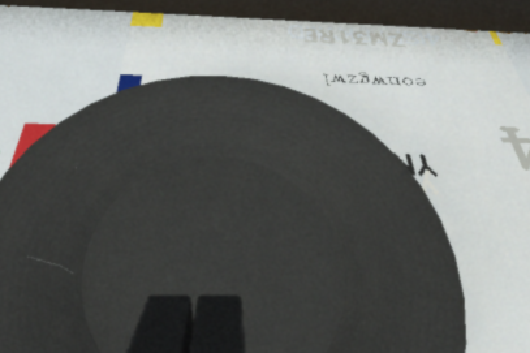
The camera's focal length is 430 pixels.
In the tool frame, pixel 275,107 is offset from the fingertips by 2.1cm to the right, 0.4cm up and 11.4cm forward.
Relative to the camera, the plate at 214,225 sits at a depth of 15.6cm.
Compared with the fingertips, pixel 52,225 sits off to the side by 5.7cm to the left.
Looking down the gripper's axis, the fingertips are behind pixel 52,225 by 6.3cm.
